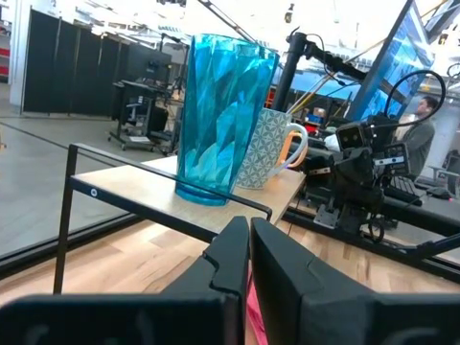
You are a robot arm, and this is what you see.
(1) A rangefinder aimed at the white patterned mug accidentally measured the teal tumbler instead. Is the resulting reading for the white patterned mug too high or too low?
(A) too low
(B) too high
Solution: (A)
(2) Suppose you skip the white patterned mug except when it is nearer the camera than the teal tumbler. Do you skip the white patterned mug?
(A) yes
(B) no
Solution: (A)
